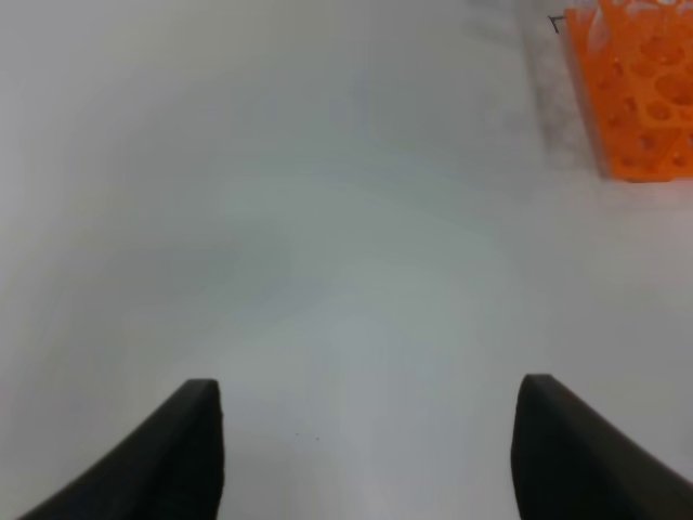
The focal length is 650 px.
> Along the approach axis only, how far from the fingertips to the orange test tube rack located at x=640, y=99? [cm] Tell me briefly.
33.6 centimetres.
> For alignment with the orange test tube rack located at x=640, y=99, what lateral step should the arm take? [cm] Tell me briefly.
18.6 centimetres to the right, approximately.
